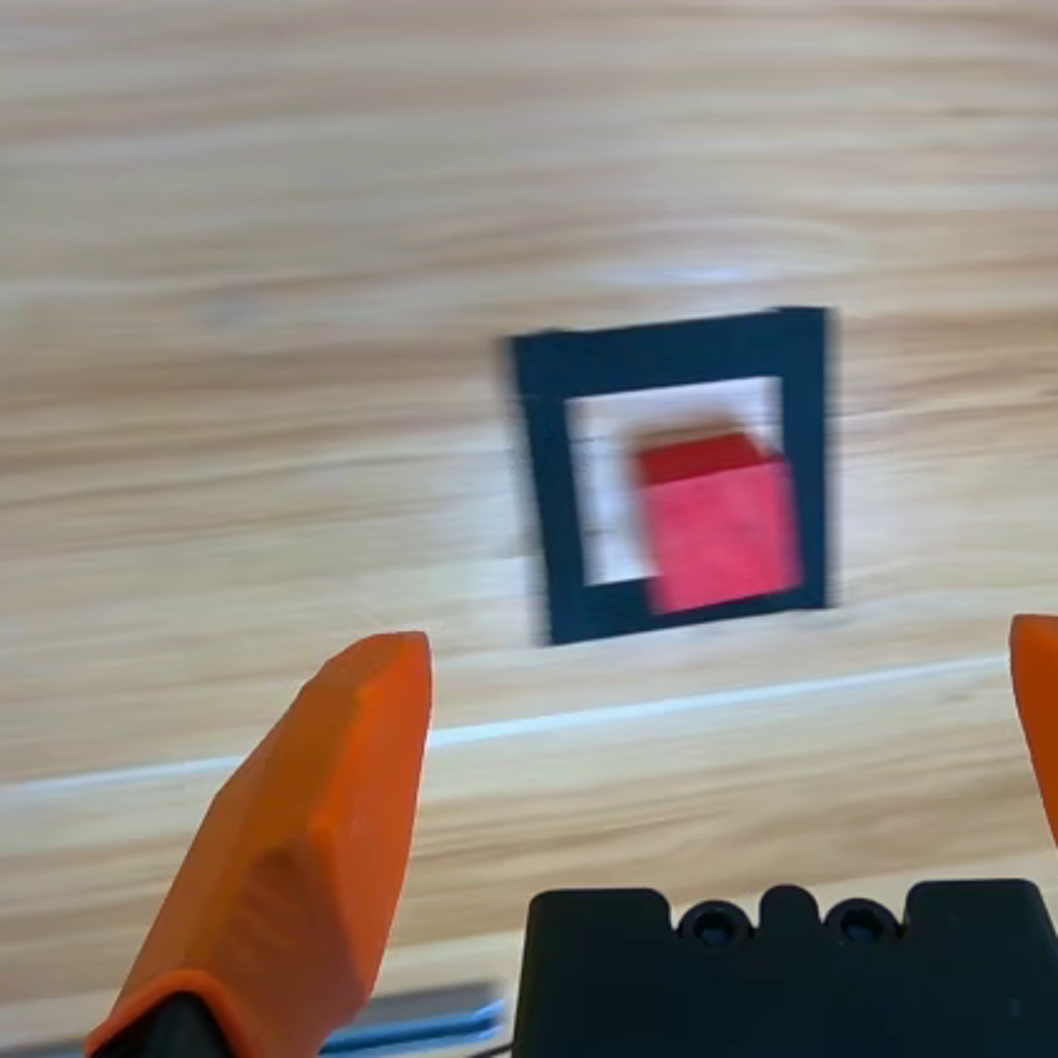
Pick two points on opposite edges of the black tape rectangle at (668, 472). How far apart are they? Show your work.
Real size ≈ 9.7 cm
Endpoints: (532, 491), (829, 451)
Size in the image = sqrt((829 - 532)^2 + (491 - 451)^2) = 300 px
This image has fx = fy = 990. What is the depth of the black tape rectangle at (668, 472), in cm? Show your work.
Distance = focal length * real size / size in the image = 990 * 9.7 / 300 = 32.0 cm
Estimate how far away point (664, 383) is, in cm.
30.6
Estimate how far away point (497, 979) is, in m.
0.386
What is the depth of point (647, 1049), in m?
0.068
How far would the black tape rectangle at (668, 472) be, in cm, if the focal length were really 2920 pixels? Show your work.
Distance = focal length * real size / size in the image = 2920 * 9.7 / 300 = 94.4 cm
